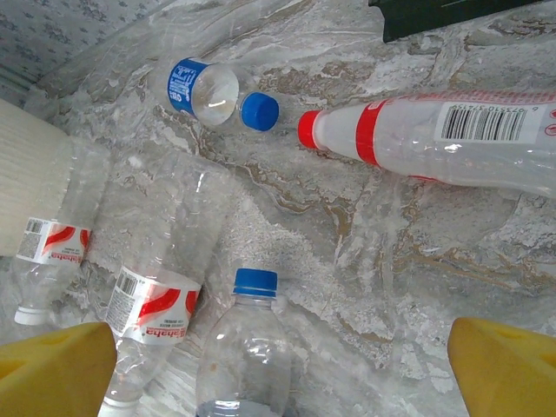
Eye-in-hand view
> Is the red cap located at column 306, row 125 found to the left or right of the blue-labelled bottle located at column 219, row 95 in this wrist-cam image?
right
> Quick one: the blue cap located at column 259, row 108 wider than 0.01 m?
yes
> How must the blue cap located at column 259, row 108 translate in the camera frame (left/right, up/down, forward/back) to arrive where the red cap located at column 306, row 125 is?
0.037 m to the right; 0.019 m down; 0.018 m back
